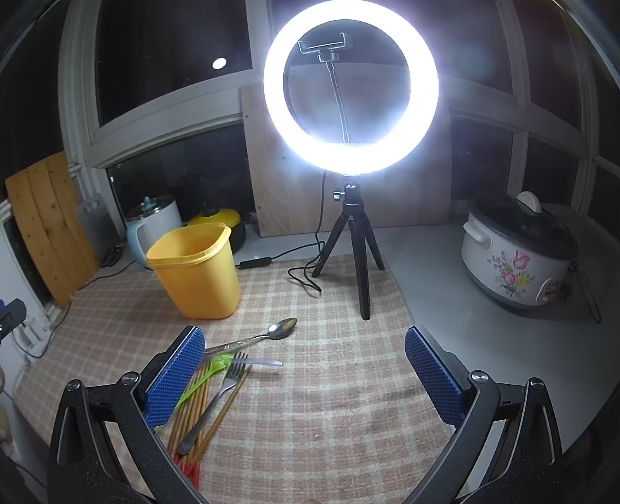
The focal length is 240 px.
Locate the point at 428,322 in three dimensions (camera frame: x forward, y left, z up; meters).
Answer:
(0.339, -0.197, -0.104)

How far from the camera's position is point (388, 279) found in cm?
44.0

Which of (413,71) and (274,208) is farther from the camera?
(274,208)

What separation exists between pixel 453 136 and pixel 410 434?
0.759 m

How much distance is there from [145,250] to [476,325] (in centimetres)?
75.9

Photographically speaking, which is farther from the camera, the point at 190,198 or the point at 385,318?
the point at 190,198

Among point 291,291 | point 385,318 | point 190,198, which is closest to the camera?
point 385,318

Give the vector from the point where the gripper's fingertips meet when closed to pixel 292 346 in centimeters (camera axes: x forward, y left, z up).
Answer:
(21.0, 2.1, -9.5)

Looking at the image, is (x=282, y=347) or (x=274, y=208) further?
(x=274, y=208)

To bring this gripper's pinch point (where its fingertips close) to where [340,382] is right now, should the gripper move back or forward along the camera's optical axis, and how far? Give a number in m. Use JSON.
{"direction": "forward", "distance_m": 0.152}

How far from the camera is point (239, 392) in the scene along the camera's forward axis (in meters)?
0.278

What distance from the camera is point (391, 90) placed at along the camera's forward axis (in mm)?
459

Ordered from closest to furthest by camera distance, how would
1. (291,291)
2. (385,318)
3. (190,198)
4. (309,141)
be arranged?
(309,141) → (385,318) → (291,291) → (190,198)

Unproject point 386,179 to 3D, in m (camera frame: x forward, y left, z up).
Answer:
(0.565, -0.206, 0.200)

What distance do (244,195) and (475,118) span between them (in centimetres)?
78.1

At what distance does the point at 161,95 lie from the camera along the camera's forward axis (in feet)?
1.576

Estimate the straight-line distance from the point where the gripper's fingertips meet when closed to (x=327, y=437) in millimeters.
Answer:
192

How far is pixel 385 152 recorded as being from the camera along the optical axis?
0.258 metres

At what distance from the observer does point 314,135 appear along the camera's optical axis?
316mm

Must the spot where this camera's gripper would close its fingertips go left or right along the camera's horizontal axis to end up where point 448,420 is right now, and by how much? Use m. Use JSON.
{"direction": "right", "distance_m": 0.050}

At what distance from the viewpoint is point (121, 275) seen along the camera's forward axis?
0.550 meters

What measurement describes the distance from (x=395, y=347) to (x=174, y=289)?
1.181ft

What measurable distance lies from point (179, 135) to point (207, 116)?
0.368ft

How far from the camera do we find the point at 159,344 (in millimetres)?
348

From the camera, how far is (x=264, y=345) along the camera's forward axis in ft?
1.135

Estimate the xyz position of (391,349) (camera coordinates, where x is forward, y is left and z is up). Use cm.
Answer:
(31.3, -12.5, -13.2)

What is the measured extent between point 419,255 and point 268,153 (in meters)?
0.432
